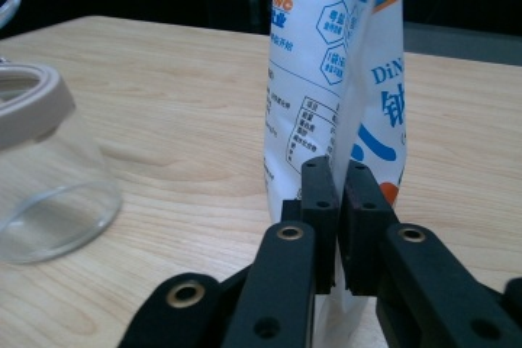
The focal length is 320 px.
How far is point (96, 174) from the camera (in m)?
0.197
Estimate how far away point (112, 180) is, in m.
0.218
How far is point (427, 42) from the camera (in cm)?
149.1
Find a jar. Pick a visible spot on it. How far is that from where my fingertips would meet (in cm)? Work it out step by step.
Where the fingertips would meet: at (331, 192), depth ~ 11.2 cm
Jar: at (42, 167), depth ~ 16.3 cm
Forward = object depth - fingertip depth = 16.3 - 11.2 = 5.1 cm
Right of the fingertips ~ -14.6 cm
Down from the fingertips ~ -1.0 cm
Total distance = sqrt(forward**2 + right**2 + down**2) = sqrt(5.1**2 + (-14.6)**2 + (-1.0)**2) = 15.5 cm
